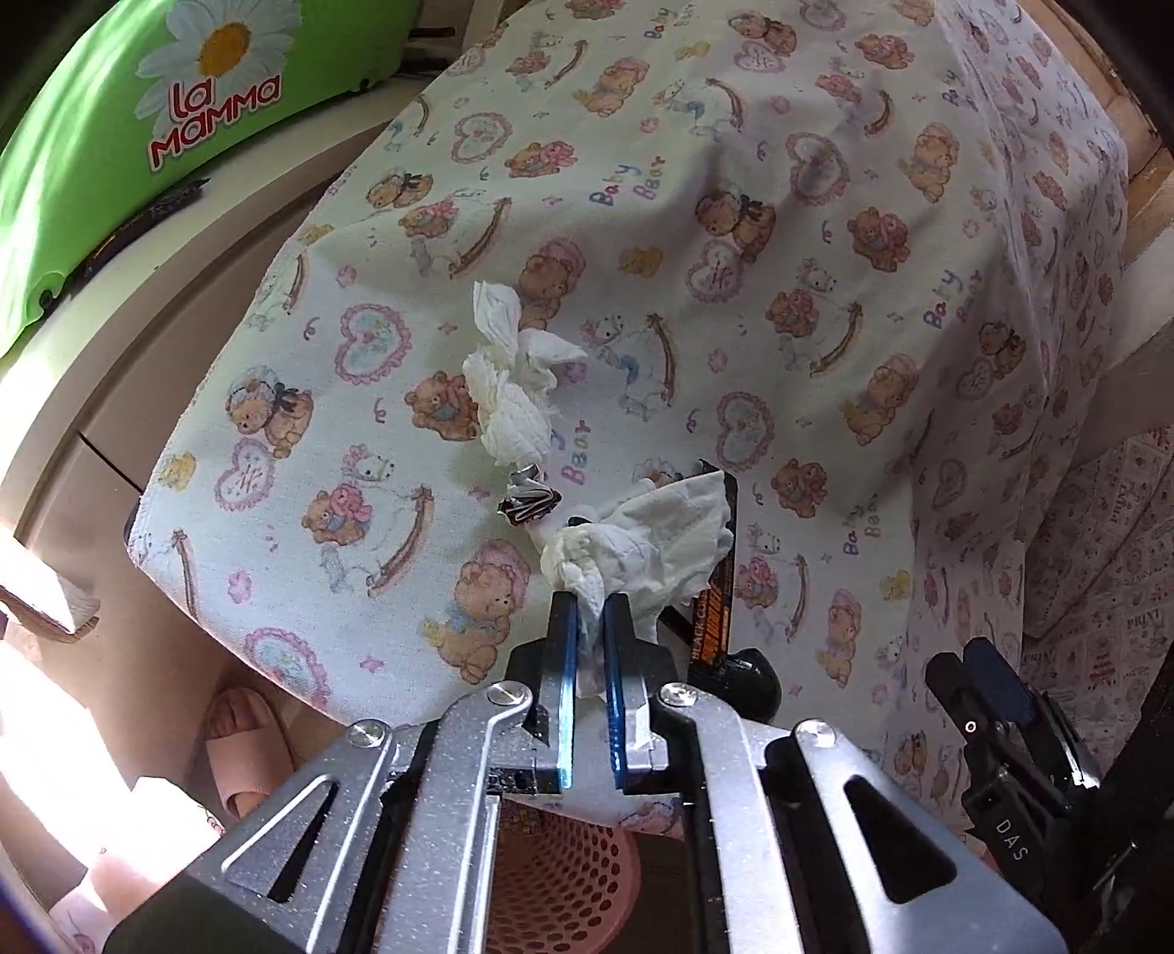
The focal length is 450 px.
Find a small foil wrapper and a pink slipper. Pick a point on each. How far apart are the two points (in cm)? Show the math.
Small foil wrapper: pixel (529, 503), depth ≈ 15.0 cm
Pink slipper: pixel (243, 734), depth ≈ 34.3 cm
Offset across the image ≈ 45.6 cm
Depth offset = 34.3 − 15.0 = 19.3 cm
Total distance = √(offset across the image² + depth offset²) = √(45.6² + 19.3²) = 49.5 cm
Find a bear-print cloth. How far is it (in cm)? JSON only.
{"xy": [808, 243], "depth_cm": 16.1}
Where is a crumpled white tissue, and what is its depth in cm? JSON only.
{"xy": [654, 536], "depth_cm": 13.5}
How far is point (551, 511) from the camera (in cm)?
16.4
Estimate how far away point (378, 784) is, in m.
0.06
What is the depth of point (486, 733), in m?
0.07
